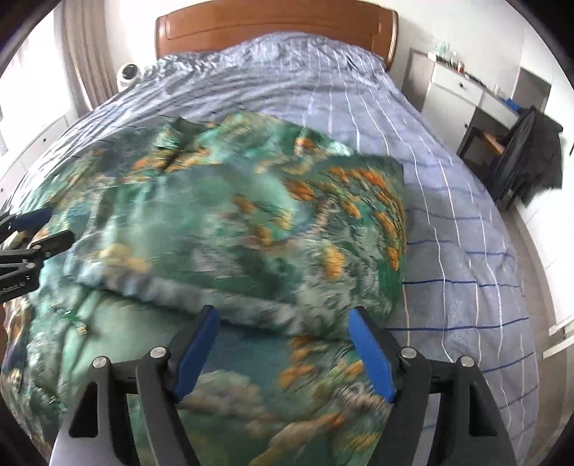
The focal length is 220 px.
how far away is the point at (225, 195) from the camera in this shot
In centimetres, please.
Estimated at 19.8 cm.

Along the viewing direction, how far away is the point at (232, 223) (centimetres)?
Its depth is about 18.0 cm.

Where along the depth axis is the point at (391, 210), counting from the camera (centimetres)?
I'd estimate 18.9 cm.

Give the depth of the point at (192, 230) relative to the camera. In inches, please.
About 6.9 in.

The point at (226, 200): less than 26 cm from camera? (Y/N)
Y

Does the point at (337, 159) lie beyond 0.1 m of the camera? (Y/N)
Y

